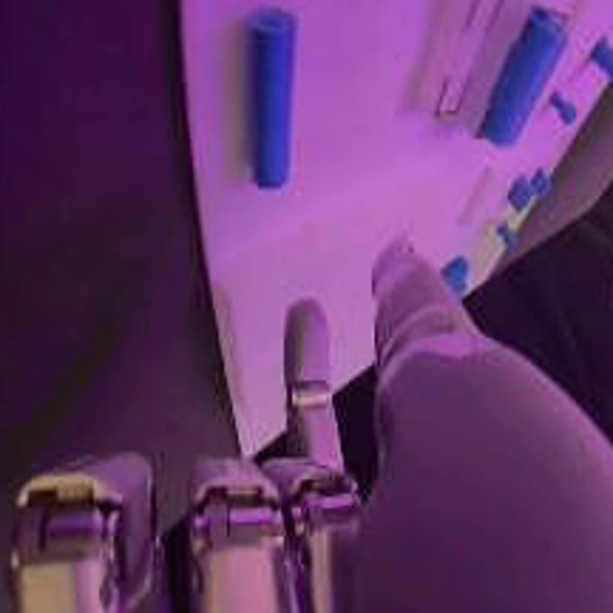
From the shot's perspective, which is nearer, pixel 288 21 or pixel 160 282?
pixel 288 21

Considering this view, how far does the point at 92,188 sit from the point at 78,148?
1.4 cm

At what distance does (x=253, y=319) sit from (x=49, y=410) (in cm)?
11.8

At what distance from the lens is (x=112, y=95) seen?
4.36 inches

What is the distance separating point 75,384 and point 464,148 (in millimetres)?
249

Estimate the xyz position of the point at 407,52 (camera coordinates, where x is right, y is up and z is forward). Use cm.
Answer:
(4.0, 9.3, 15.9)

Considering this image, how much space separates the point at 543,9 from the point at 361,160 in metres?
0.111

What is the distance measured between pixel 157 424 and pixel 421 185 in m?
0.208

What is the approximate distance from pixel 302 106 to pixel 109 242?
0.278ft

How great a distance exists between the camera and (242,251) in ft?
0.607

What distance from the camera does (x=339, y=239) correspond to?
226 millimetres

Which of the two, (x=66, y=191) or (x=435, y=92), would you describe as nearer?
(x=66, y=191)

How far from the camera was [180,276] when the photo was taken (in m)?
0.177

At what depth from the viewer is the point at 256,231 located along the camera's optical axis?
0.599ft

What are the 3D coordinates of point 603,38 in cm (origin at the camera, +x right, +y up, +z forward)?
(20.7, 18.0, 21.5)

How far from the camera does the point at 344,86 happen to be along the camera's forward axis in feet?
0.510

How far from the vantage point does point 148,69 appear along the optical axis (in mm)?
113

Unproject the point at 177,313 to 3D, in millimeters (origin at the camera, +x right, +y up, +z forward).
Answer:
(-65, -1, 190)

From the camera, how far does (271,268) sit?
0.206 m

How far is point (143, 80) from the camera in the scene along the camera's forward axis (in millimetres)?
114
